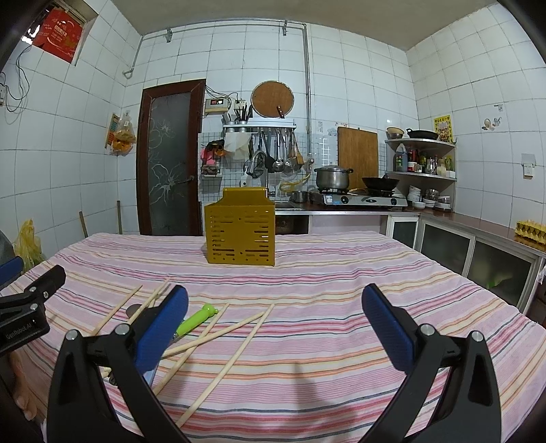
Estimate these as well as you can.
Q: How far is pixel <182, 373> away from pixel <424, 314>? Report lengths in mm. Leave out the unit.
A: 321
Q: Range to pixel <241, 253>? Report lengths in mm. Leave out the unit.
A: 454
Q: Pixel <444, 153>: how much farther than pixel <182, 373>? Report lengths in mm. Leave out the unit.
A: 1271
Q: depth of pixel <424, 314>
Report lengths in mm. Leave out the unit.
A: 228
